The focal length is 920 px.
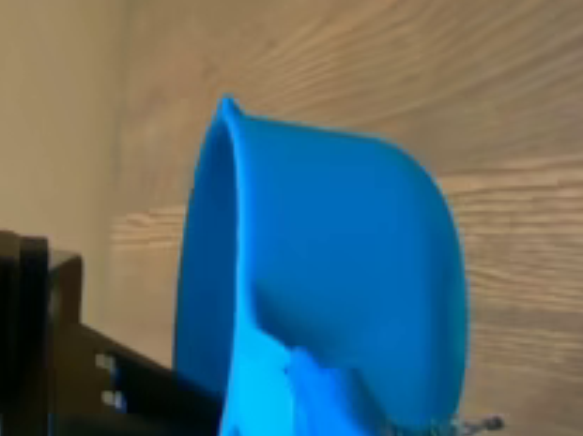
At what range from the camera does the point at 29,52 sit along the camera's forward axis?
2.906 feet

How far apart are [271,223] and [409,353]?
0.03 metres

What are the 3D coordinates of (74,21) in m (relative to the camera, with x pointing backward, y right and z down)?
(-0.914, -0.222, -0.203)

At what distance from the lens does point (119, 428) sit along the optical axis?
17.5 centimetres

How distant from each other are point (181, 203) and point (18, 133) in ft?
0.67

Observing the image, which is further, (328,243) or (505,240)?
(505,240)

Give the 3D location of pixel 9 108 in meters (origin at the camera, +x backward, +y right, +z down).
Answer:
(-0.876, -0.279, -0.109)

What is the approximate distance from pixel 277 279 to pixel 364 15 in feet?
1.51

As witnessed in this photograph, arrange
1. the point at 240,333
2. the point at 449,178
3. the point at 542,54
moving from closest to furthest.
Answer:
the point at 240,333 < the point at 542,54 < the point at 449,178

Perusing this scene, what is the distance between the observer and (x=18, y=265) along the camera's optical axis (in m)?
0.18

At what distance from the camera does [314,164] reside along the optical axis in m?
0.18

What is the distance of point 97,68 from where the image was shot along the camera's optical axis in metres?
0.93

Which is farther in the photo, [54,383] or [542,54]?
[542,54]

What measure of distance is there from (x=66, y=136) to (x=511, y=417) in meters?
0.58

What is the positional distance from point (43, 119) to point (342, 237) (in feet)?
2.55

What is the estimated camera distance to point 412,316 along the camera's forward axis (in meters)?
0.17

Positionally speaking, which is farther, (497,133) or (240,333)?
(497,133)

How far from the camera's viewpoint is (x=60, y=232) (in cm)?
90.8

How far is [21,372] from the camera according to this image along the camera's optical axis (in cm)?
17.4

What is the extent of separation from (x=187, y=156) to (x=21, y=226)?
0.662ft

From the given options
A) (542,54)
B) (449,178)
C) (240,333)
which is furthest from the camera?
(449,178)

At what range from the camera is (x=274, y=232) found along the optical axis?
16.5cm

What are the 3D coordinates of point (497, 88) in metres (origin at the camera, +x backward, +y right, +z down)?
(-0.496, 0.102, -0.067)
